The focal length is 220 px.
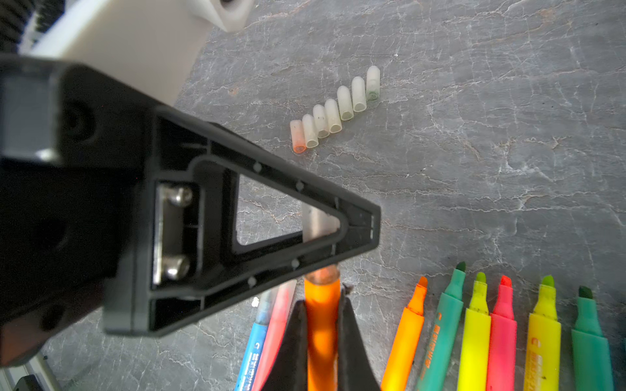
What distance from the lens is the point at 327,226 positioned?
8.3 cm

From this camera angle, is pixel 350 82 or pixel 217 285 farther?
pixel 350 82

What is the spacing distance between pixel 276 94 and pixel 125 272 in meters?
0.290

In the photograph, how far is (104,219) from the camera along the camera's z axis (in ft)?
0.196

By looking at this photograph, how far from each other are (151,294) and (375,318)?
172 millimetres

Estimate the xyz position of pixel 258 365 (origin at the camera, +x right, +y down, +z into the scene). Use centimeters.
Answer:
(-5.6, 14.9, 19.7)

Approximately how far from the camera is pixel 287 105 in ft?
0.986

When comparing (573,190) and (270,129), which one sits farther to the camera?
(270,129)

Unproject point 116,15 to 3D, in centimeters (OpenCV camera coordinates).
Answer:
(-6.2, -4.9, 6.7)

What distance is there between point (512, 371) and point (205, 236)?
196 mm

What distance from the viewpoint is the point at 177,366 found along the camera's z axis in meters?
0.233

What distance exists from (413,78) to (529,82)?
0.101 metres

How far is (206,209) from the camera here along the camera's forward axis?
2.87 inches

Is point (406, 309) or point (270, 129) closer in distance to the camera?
point (406, 309)

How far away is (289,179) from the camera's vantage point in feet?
0.257

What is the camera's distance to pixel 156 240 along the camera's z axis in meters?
0.063

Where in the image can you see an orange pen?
(322, 325)

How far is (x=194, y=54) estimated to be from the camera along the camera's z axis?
0.309 feet
